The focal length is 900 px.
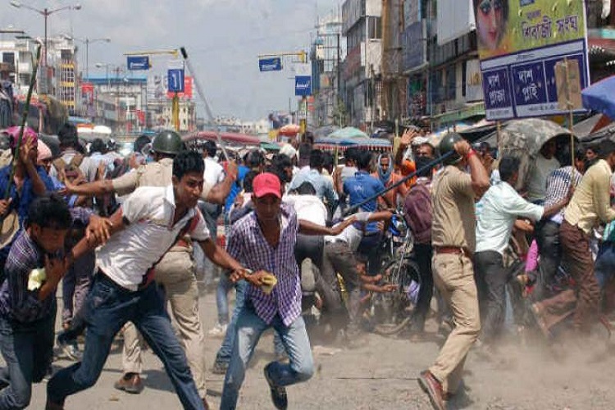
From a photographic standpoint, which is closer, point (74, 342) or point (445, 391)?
point (445, 391)

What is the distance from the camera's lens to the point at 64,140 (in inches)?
382

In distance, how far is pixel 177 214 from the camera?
16.7 ft

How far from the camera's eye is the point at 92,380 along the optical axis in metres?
5.16

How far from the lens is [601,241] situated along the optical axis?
27.3ft

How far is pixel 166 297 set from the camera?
668cm

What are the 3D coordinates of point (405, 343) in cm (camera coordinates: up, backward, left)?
(-133, -862, -94)

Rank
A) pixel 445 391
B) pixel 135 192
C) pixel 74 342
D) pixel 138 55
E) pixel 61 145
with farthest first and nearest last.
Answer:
pixel 138 55
pixel 61 145
pixel 74 342
pixel 445 391
pixel 135 192

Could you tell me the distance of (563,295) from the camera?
806cm

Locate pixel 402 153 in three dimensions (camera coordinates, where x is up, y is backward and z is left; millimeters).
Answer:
(569, -9945, -1051)

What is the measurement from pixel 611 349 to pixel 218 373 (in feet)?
11.2

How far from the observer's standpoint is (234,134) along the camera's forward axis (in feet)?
117

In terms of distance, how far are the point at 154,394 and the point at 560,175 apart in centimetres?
414

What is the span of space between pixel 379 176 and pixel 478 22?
32.5ft

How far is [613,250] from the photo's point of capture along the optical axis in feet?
26.6

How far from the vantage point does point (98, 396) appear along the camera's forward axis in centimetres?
667

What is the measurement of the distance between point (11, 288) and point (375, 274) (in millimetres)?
5466

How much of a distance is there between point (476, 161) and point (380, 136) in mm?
27997

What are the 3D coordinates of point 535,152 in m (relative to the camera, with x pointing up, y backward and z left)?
(0.59, -10.08, -2.57)

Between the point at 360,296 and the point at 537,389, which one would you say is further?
the point at 360,296

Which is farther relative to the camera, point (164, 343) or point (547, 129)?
point (547, 129)

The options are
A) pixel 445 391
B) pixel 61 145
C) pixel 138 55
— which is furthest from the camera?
pixel 138 55

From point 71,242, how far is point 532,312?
411 cm
